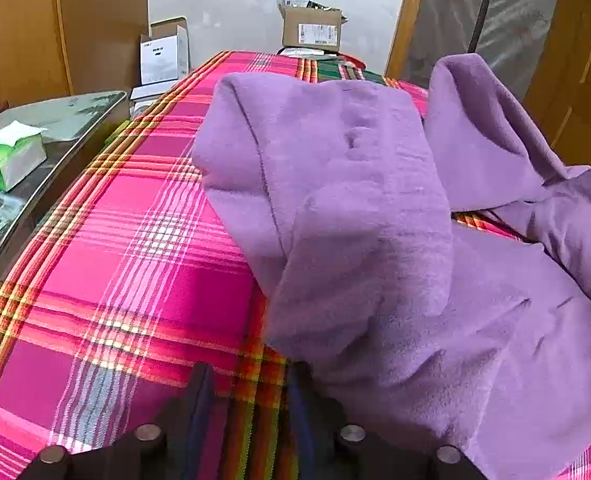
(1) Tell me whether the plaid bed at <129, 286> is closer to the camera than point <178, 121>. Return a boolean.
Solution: True
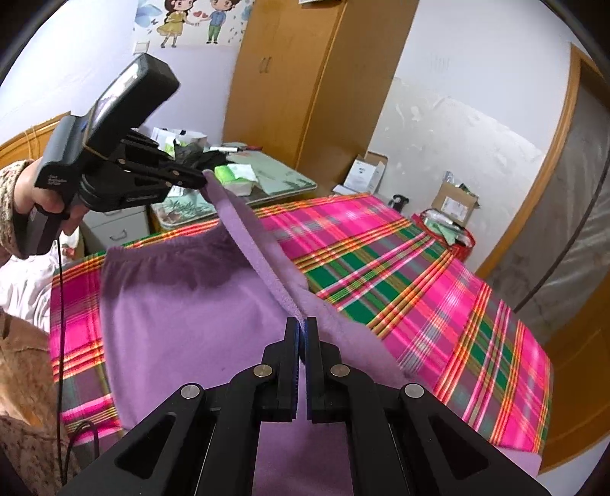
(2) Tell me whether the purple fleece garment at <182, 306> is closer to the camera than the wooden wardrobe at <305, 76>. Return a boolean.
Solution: True
